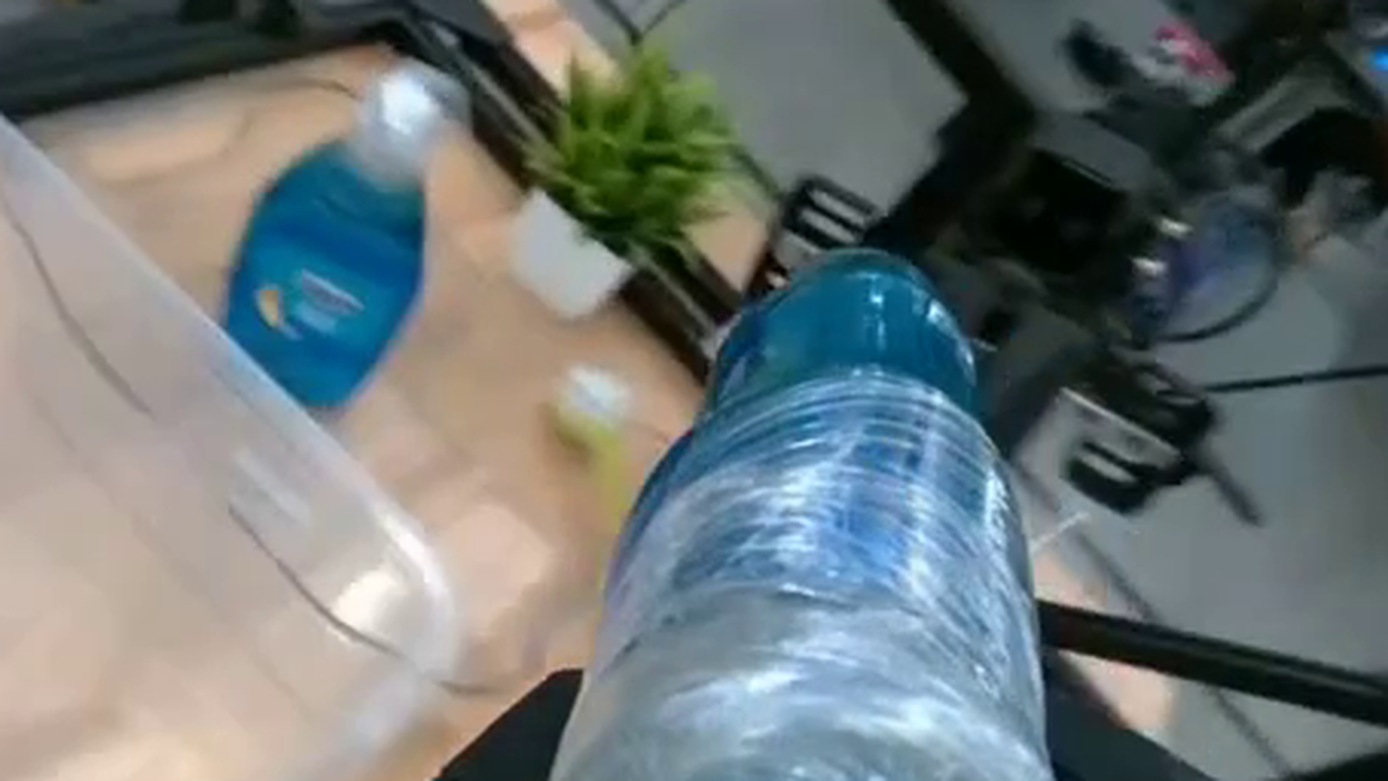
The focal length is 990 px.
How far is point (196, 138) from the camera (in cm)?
50.3
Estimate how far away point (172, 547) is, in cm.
40.0
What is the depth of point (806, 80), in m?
2.524
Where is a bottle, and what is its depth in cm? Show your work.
Pixel: (324, 282)
Endpoints: (270, 187), (423, 264)
Size in pixels = sqrt((423 - 270)^2 + (264 - 187)^2) = 171 px
Real size ≈ 6.5 cm
Distance = focal length * real size / size in pixels = 990 * 6.5 / 171 = 37.6 cm
